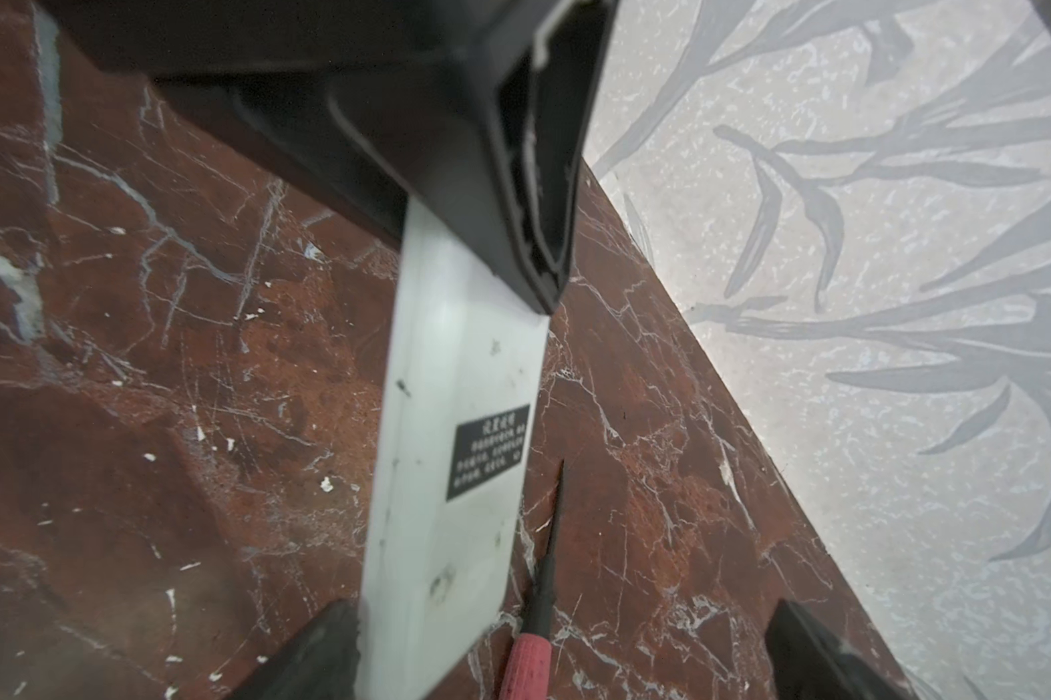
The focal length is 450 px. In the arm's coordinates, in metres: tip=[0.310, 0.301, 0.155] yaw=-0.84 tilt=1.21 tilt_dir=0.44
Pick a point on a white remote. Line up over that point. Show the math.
White remote: at (447, 479)
Going straight down, the gripper lands at: (462, 644)
Offset right in the picture ~ -0.025 m
Offset up in the picture ~ 0.025 m
Picture right, in the arm's axes = (cos(yaw), sin(yaw)) = (cos(-0.84), sin(-0.84)) = (0.667, -0.745)
Picture up, in the arm's axes = (-sin(yaw), cos(yaw)) = (0.745, 0.667)
Move = offset right * picture right + offset up * picture up = -0.025 * (0.667, -0.745) + 0.025 * (0.745, 0.667) = (0.002, 0.035) m
Goal = tip + move = (0.310, 0.301) + (0.002, 0.035) = (0.312, 0.336) m
Length of the move = sqrt(0.002**2 + 0.035**2) = 0.035 m
Already lined up (within 0.02 m)? 0.035 >= 0.02, so no
